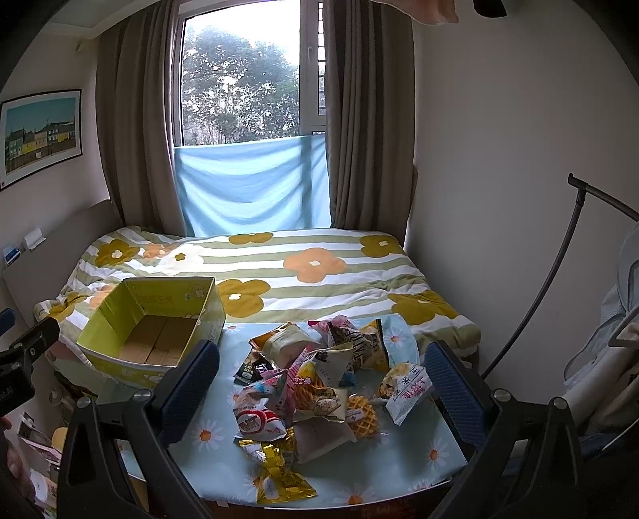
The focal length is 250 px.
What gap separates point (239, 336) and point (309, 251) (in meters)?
0.770

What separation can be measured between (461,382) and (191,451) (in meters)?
0.439

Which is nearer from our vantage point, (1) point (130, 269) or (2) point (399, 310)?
(2) point (399, 310)

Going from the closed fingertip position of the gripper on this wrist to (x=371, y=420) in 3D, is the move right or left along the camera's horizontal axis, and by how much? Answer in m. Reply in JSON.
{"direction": "right", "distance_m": 0.085}

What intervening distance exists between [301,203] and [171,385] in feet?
5.489

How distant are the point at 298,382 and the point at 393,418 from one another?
0.154 m

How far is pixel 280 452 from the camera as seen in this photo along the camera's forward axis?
0.920 ft

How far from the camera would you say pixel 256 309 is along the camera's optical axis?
0.911 metres

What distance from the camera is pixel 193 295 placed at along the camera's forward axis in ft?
1.764

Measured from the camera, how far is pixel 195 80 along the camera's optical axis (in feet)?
3.715

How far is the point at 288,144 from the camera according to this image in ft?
4.723

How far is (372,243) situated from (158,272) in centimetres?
116.8

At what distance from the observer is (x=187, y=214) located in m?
1.603

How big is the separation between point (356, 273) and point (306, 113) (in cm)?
109.7

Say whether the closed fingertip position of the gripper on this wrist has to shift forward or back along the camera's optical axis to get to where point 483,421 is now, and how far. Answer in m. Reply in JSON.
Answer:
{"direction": "back", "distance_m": 0.070}

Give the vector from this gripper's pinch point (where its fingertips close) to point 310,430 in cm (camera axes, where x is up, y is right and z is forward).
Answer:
(-20.1, -1.4, 19.0)

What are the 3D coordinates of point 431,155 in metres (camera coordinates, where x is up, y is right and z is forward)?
(0.631, 0.601, 1.105)

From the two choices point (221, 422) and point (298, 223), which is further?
point (298, 223)

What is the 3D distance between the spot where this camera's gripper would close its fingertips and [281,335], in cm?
37.4

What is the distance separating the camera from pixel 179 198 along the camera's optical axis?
4.885 feet

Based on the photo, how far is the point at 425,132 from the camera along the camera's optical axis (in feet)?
3.660

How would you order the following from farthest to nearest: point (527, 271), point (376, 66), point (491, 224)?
1. point (376, 66)
2. point (491, 224)
3. point (527, 271)

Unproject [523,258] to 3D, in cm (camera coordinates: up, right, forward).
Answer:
(4.7, 65.2, 58.2)

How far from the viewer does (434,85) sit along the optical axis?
882 millimetres

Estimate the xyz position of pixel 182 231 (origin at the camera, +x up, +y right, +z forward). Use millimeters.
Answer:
(307, -1007, 1606)

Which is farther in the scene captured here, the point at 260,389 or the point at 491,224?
the point at 491,224

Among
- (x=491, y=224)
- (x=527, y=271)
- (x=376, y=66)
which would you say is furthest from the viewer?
(x=376, y=66)
